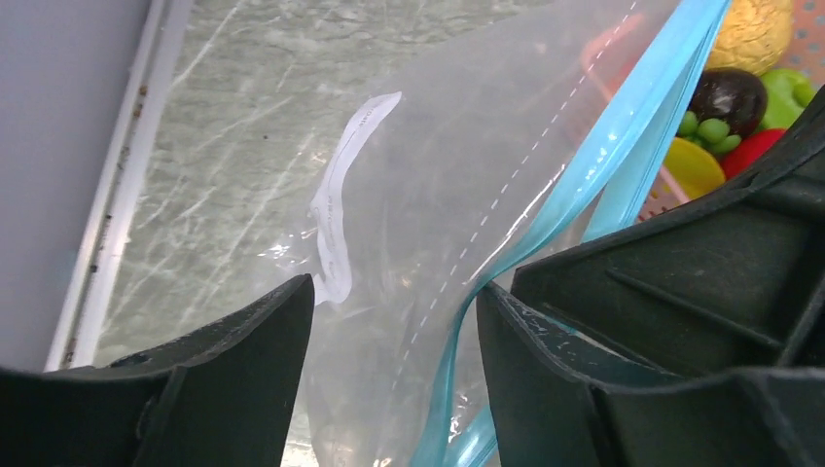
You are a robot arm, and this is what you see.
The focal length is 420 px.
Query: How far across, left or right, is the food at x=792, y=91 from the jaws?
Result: right: 318 millimeters
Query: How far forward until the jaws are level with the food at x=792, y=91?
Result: 231 millimeters
